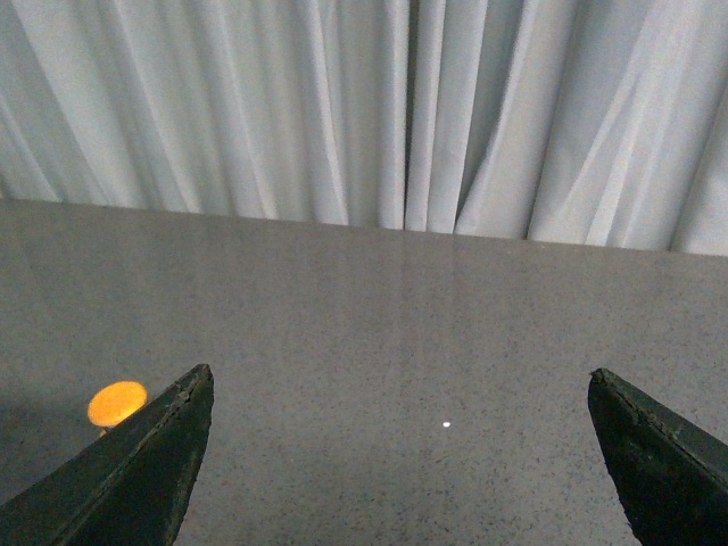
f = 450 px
<question>What's the camera's distance to point 57,321? No need to be exact.</question>
<answer>512 millimetres.</answer>
<question>In terms of depth, which comes first from the camera: point 188,396 or point 416,300?</question>
<answer>Point 188,396.</answer>
<question>How big is the depth gap between point 697,148 and point 172,504? No need to be exact.</question>
<answer>453 millimetres.</answer>
<question>Is point 267,513 less than 100 millimetres away from where the picture was taken?</question>
<answer>No.</answer>
<question>What depth would a depth sensor at the camera report for point 93,458? No need to be exact.</question>
<answer>69 millimetres.</answer>
